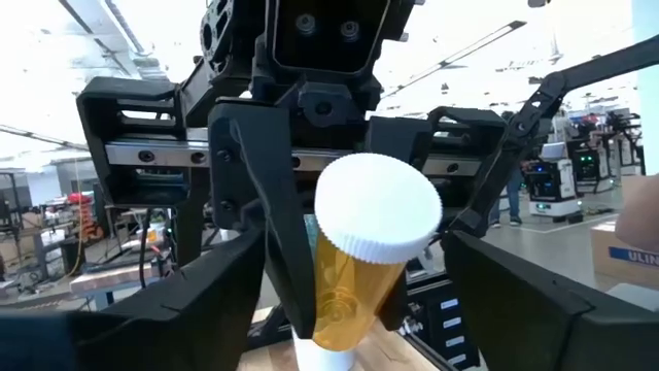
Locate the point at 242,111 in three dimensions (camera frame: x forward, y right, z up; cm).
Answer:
(13.2, -3.6, 3.0)

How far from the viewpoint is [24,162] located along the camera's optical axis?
4.49 meters

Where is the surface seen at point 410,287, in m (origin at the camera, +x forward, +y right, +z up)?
(0.762, 0.179, -0.225)

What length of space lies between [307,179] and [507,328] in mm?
94

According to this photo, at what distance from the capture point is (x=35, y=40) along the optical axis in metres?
3.80

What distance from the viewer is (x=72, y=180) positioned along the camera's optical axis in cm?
456.8

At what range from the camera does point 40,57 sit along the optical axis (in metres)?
3.97

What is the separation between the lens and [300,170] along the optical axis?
0.15m

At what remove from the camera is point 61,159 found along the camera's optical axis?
15.061 ft

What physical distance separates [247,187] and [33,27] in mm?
5124

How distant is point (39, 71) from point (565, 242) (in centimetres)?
648.1

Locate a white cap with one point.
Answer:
(376, 206)

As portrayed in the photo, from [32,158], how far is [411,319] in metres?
5.76

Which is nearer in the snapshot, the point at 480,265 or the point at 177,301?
the point at 177,301

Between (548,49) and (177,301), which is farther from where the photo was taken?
(548,49)

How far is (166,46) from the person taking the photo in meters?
4.15

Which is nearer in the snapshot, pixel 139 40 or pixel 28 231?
pixel 139 40

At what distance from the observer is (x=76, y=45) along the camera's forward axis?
13.077 feet
